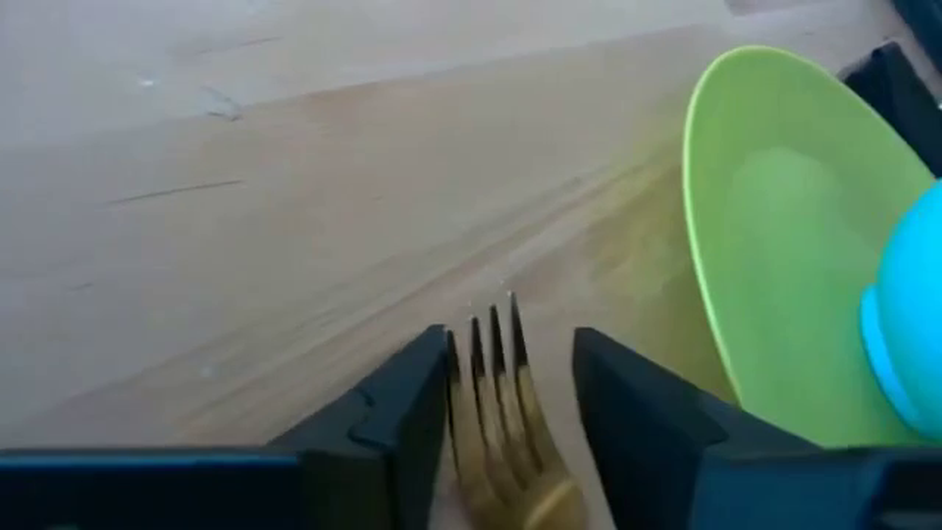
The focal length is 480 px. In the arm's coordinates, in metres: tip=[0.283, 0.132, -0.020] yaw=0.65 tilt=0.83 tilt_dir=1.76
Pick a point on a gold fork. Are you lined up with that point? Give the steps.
Gold fork: at (493, 433)
Going straight down, the gripper lands at: (519, 352)
Gap right in the picture ≈ -0.008 m
Gap up in the picture ≈ -0.018 m
Picture right, in the arm's axes = (cos(yaw), sin(yaw)) = (cos(0.65), sin(0.65)) = (0.796, 0.605)
Picture up, in the arm's axes = (-sin(yaw), cos(yaw)) = (-0.605, 0.796)
Move = gap right × picture right + gap up × picture up = -0.008 × (0.796, 0.605) + (-0.018) × (-0.605, 0.796) = (0.005, -0.019) m
Goal = tip + move = (0.283, 0.132) + (0.005, -0.019) = (0.288, 0.113) m
Length of the move = √(0.005² + (-0.019)²) = 0.01965 m
Lined up (within 0.02 m)? 0.01965 < 0.02, so yes
